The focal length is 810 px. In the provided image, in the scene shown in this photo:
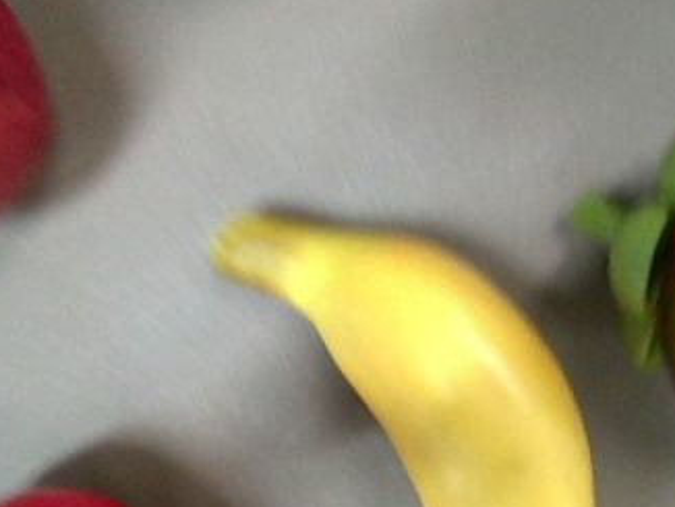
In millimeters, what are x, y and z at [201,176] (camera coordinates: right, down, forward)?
(-32, -19, 199)

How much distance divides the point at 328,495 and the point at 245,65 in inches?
4.27

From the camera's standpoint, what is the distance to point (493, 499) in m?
0.154

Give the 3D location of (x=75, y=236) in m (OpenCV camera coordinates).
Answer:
(-0.066, -0.004, 0.210)

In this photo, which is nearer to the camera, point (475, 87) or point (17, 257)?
point (475, 87)

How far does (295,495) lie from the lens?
207 mm

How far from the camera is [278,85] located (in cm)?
19.0

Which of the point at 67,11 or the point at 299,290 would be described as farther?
the point at 67,11

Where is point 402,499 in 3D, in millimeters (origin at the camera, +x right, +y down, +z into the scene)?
(17, 62, 200)

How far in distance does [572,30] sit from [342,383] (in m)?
0.099

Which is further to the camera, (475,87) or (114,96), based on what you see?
(114,96)

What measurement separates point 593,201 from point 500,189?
0.022 m

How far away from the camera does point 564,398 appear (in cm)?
15.8

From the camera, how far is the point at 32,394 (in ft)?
0.723

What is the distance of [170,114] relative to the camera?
19.8 cm

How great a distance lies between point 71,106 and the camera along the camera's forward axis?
20.4cm

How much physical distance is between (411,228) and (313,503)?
0.249 ft

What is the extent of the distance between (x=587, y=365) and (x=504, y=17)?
8.2 centimetres

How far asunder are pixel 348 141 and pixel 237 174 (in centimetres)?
2.9

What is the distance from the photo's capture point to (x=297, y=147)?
192 mm

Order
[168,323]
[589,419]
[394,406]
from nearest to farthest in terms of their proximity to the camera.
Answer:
[394,406] < [589,419] < [168,323]

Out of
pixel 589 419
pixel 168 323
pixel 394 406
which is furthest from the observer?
pixel 168 323

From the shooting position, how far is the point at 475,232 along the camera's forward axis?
0.606 feet
